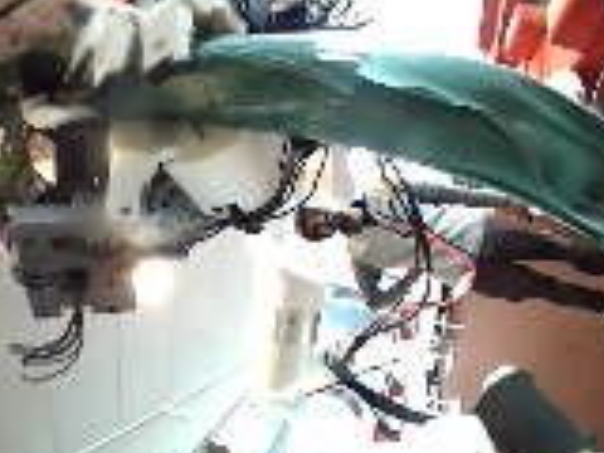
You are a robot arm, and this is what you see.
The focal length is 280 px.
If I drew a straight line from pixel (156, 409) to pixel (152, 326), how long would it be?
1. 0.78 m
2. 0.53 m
1.
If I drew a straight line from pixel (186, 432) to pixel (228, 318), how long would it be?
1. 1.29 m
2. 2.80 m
1.
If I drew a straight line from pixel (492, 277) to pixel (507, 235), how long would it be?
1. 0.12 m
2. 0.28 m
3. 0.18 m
3.
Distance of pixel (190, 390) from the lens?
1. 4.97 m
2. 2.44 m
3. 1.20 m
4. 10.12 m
2.
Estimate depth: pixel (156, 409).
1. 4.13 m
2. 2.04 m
2.
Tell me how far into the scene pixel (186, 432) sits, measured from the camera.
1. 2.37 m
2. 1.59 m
1.
